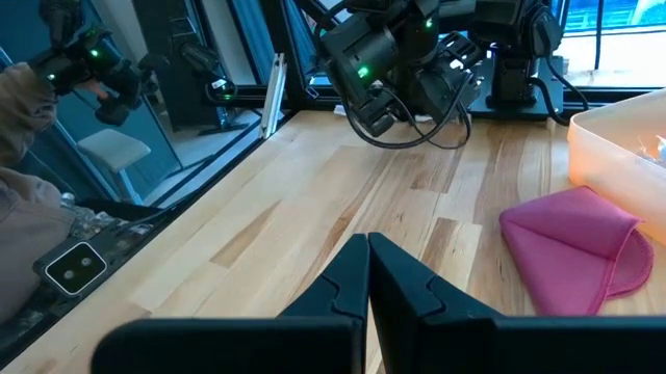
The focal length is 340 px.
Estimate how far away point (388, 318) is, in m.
0.076
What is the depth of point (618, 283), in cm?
25.2
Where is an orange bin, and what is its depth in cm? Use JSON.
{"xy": [616, 130], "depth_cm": 34.8}
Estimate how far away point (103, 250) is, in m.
0.364
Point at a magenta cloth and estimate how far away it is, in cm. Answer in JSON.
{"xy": [579, 247], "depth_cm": 27.6}
